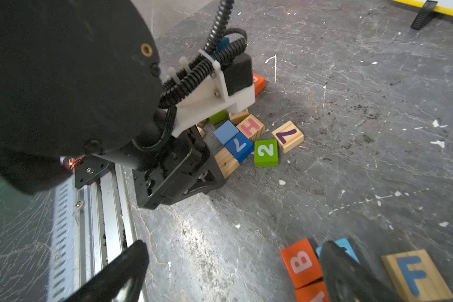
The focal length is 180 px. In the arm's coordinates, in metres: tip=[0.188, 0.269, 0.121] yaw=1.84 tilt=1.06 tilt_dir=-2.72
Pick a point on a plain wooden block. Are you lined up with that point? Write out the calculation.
Plain wooden block: at (289, 136)
Where the gripper would land if lowered straight down: (265, 259)
Gap right in the image ≈ 0.044 m
Gap up in the image ≈ 0.125 m
Image right, in the arm's axes = (cos(yaw), sin(yaw)) = (cos(1.84), sin(1.84)) = (-0.266, 0.964)
Image up, in the arm's axes = (-sin(yaw), cos(yaw)) = (-0.964, -0.266)
Move = gap right * image right + gap up * image up = 0.044 * (-0.266, 0.964) + 0.125 * (-0.964, -0.266) = (-0.132, 0.009) m
Goal = tip + move = (0.188, 0.269) + (-0.132, 0.009) = (0.056, 0.278) m
Length of the move = sqrt((-0.132)^2 + 0.009^2) = 0.132 m
Lined up (within 0.02 m)? 0.132 >= 0.02, so no
